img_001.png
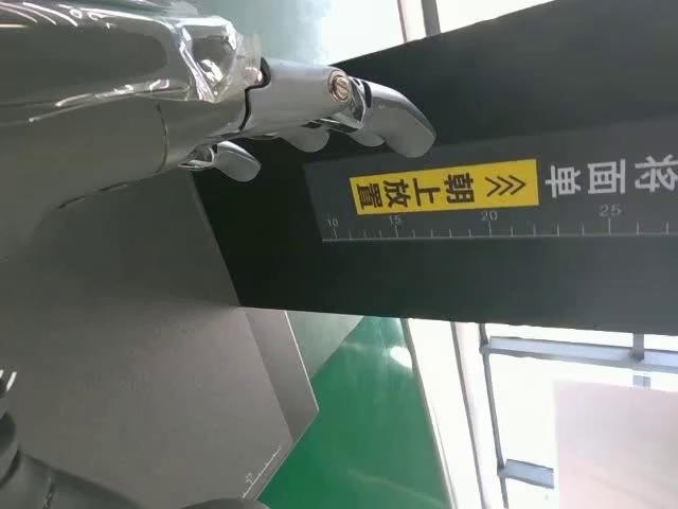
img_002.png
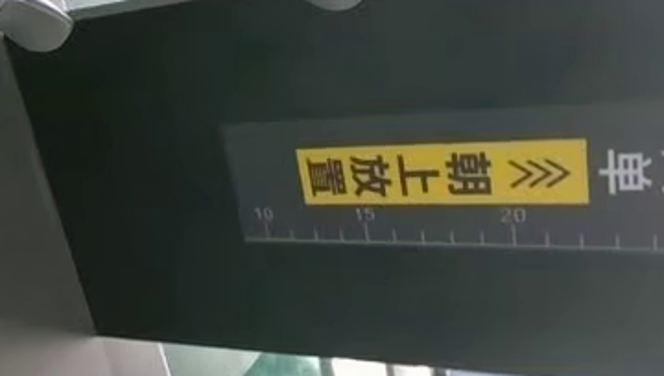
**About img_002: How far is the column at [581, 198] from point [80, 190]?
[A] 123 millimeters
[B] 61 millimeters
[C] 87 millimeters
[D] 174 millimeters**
[D] 174 millimeters

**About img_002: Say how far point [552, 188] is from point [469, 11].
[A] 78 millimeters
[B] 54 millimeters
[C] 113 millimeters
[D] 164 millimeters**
[B] 54 millimeters

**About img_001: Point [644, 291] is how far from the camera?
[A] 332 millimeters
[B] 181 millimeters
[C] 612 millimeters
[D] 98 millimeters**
[B] 181 millimeters

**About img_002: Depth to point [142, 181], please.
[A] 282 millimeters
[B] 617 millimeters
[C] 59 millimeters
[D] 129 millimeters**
[A] 282 millimeters

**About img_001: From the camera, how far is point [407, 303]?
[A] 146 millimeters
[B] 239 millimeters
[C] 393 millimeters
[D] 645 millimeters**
[B] 239 millimeters

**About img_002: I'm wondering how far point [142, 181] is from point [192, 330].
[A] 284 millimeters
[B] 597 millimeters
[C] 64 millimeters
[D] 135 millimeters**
[C] 64 millimeters

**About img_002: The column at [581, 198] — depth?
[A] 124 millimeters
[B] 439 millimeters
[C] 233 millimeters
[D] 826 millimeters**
[C] 233 millimeters

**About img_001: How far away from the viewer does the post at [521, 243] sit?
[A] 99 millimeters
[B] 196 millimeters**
[B] 196 millimeters

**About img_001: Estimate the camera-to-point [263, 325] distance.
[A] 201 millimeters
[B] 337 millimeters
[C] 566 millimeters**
[B] 337 millimeters

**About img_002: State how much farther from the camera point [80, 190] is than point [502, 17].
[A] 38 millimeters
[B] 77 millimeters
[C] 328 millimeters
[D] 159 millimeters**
[B] 77 millimeters

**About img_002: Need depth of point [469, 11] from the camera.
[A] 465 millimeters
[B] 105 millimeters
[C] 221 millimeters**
[C] 221 millimeters

